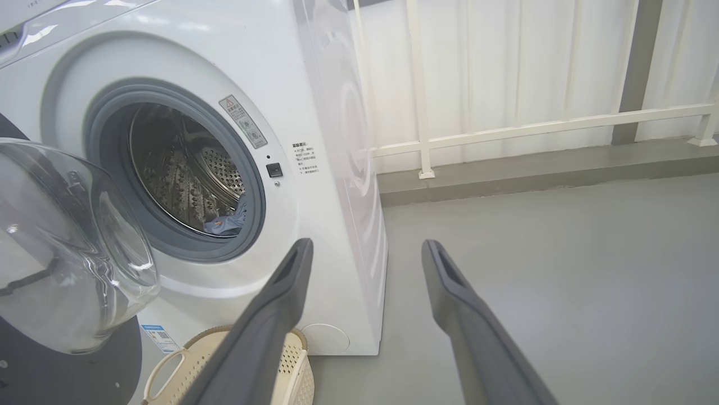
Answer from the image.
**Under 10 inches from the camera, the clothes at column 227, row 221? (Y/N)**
N

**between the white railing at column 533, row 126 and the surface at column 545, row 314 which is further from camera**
the white railing at column 533, row 126

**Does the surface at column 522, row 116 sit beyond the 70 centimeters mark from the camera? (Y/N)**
Y

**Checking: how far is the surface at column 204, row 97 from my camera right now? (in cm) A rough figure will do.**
39 centimeters

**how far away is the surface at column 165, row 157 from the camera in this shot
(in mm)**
675 millimeters

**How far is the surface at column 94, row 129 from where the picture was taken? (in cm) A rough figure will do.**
43 centimeters

